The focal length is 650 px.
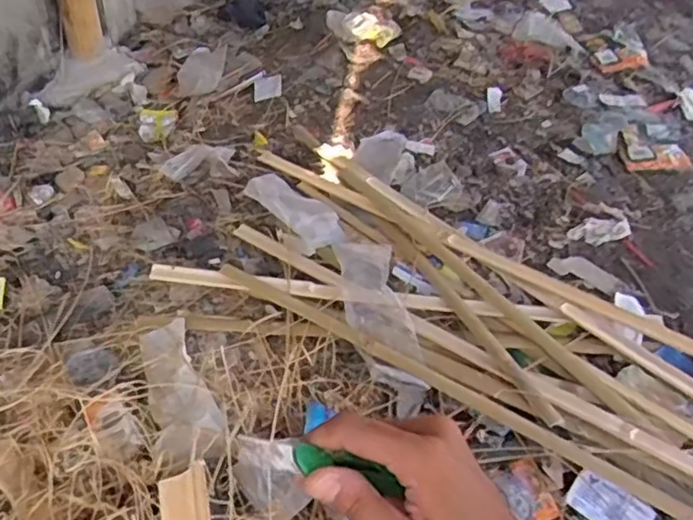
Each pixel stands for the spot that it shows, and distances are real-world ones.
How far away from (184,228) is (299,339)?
1.198ft

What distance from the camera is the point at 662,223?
4.260ft

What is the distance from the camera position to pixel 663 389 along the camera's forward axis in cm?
105.9

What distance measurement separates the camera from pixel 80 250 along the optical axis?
49.11 inches

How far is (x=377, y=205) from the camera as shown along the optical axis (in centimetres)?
131.6

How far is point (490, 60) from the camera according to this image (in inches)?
66.15

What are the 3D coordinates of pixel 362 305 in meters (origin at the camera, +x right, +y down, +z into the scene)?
(0.026, 0.078, 1.134)

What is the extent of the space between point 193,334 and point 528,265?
64.2cm

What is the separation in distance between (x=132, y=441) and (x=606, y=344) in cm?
77.7

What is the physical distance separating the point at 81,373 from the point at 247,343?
0.270 m

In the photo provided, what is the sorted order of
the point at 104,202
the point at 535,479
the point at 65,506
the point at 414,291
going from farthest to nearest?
1. the point at 104,202
2. the point at 414,291
3. the point at 535,479
4. the point at 65,506

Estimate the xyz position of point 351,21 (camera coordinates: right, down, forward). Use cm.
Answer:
(1.2, -63.9, 175.9)

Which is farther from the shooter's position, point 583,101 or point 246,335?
point 583,101

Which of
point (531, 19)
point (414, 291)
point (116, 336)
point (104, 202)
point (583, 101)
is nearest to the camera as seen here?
point (116, 336)

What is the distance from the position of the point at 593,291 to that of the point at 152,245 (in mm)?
825

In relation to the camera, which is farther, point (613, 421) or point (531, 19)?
point (531, 19)

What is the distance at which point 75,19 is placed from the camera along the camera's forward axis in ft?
5.062

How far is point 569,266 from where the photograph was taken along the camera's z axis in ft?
4.139

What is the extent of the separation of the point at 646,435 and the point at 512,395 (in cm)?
19.4

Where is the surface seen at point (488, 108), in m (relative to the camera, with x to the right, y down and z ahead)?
(0.330, -0.356, 1.559)

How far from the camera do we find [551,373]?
1078 mm

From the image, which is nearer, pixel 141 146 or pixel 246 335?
pixel 246 335

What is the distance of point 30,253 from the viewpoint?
48.26 inches
